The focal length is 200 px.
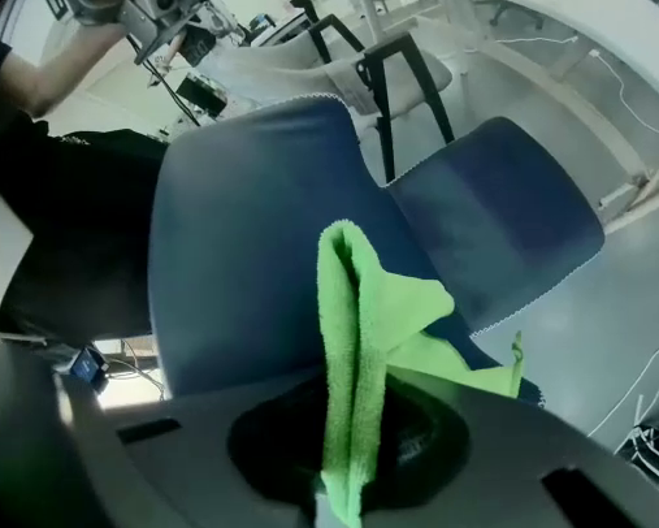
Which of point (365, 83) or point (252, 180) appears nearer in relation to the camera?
point (252, 180)

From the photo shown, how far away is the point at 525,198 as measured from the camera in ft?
0.862

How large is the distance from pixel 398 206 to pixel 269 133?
0.303 metres

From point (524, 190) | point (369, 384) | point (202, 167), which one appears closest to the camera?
point (369, 384)

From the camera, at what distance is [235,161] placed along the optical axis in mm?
165

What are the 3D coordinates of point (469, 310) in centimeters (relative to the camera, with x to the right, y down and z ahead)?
(26.1, 8.7, 30.5)

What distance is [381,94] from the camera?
1.184 ft

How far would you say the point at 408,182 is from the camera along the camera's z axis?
40.1cm

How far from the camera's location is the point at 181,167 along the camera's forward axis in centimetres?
13.8

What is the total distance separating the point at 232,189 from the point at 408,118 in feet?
3.512

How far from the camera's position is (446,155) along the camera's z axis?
36.3 cm

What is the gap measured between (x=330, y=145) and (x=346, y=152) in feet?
0.099

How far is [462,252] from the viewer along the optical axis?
325 millimetres

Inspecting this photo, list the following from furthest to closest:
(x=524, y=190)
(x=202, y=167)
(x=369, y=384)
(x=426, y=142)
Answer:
1. (x=426, y=142)
2. (x=524, y=190)
3. (x=202, y=167)
4. (x=369, y=384)

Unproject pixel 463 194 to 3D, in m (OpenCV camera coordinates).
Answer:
(0.271, -0.146, 0.333)

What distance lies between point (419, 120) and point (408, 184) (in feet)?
2.365

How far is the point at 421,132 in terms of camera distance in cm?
78.0

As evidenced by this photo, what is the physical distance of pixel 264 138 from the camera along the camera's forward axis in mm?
188

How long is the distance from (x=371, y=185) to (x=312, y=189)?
0.446 feet

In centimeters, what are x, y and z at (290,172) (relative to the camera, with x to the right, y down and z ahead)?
(-4.2, -9.6, 19.6)

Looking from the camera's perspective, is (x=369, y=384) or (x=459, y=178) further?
(x=459, y=178)

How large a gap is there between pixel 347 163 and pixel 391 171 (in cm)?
47.1

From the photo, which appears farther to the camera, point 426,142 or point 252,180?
point 426,142
